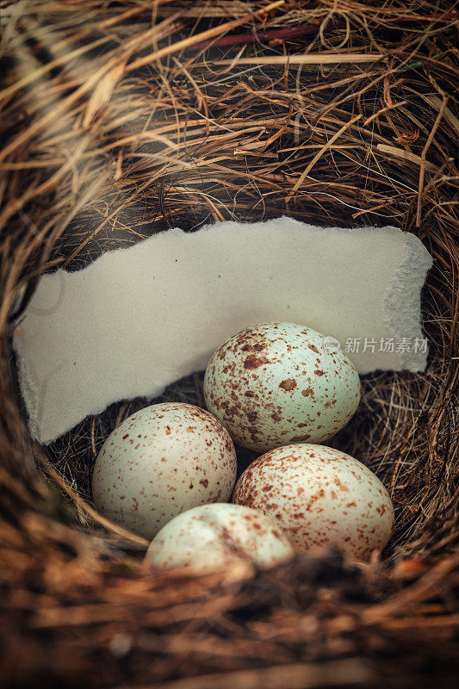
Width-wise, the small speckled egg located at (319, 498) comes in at 0.014 meters.
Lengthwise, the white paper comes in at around 0.064 meters.
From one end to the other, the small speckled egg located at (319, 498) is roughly 0.020 meters.
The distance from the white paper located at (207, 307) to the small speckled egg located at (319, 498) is 0.035 meters.
